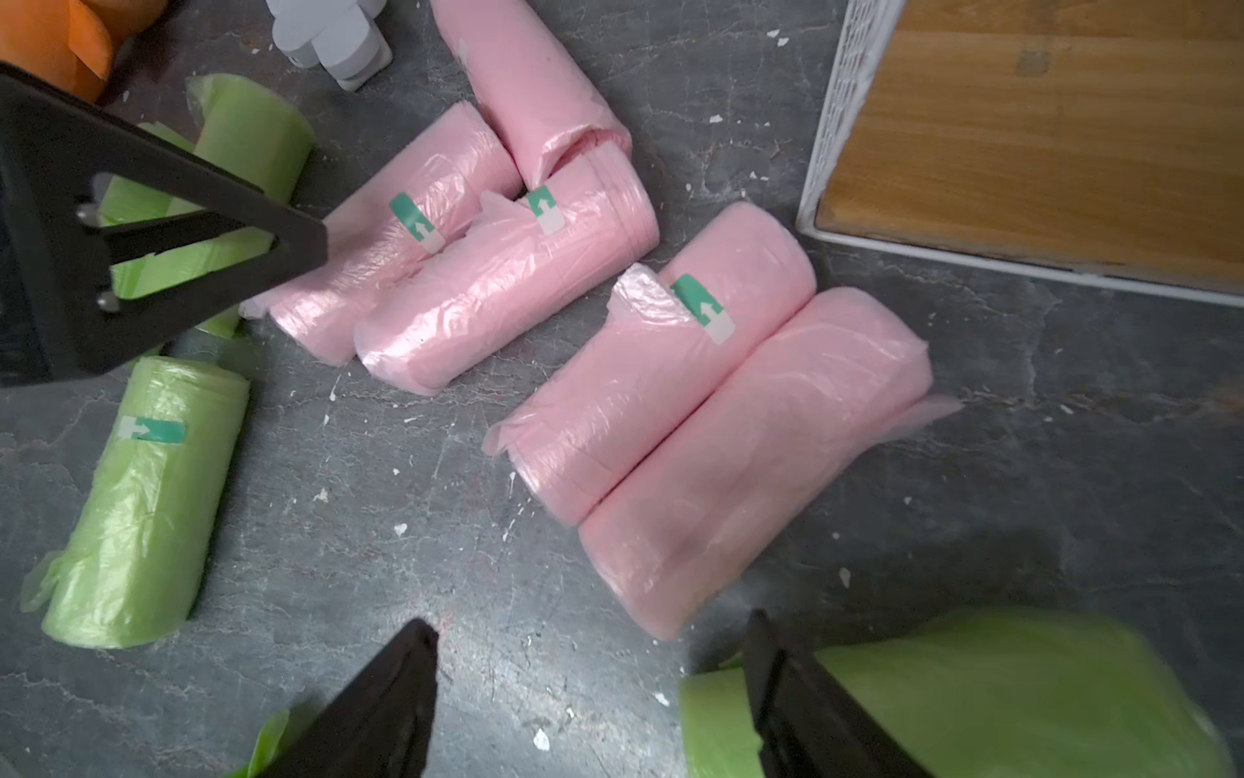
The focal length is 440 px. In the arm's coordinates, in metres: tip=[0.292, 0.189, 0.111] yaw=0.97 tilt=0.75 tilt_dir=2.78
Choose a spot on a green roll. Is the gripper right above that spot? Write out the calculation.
Green roll: pixel (976, 699)
Where the gripper would land: (637, 592)
Gap right in the image ≈ 0.101 m
Gap up in the image ≈ -0.024 m
Image right, in the arm's axes = (cos(yaw), sin(yaw)) = (cos(0.97), sin(0.97)) = (0.565, 0.825)
Image up, in the arm's axes = (-sin(yaw), cos(yaw)) = (-0.825, 0.565)
Move = gap right * image right + gap up * image up = 0.101 * (0.565, 0.825) + (-0.024) * (-0.825, 0.565) = (0.077, 0.070) m
Goal = tip + move = (0.292, 0.189) + (0.077, 0.070) = (0.369, 0.259) m
Length of the move = sqrt(0.077^2 + 0.070^2) = 0.104 m
Lined up (within 0.02 m)? 0.104 >= 0.02, so no
